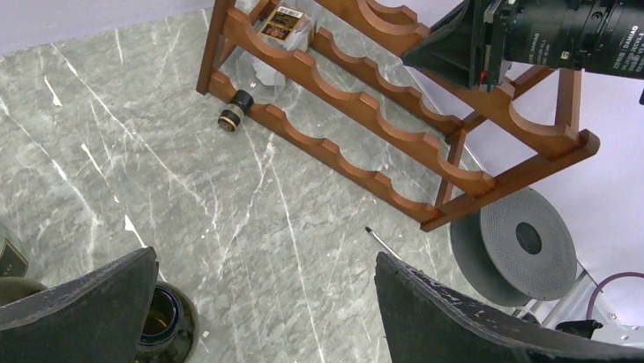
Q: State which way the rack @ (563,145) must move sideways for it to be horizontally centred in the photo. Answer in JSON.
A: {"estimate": "left"}
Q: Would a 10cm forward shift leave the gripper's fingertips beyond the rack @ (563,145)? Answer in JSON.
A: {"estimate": false}
